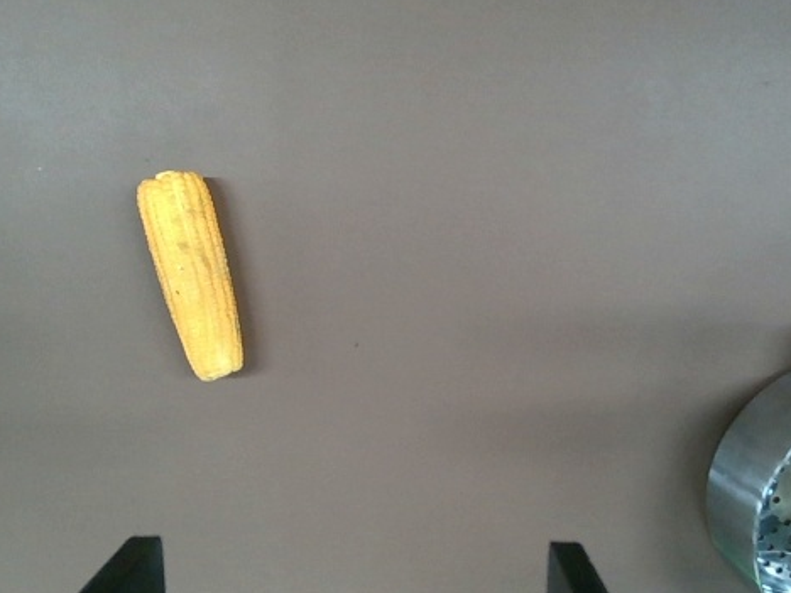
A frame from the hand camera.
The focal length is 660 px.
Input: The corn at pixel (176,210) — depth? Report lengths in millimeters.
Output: 459 millimeters
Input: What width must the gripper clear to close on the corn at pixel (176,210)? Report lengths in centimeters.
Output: 5 centimeters
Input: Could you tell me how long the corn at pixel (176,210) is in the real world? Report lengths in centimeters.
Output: 15 centimeters
